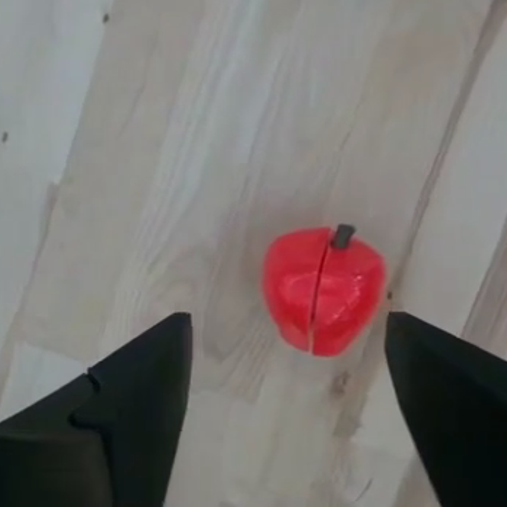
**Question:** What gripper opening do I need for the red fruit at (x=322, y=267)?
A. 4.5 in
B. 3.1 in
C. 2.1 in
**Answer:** C

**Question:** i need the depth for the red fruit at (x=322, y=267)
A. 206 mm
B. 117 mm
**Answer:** A

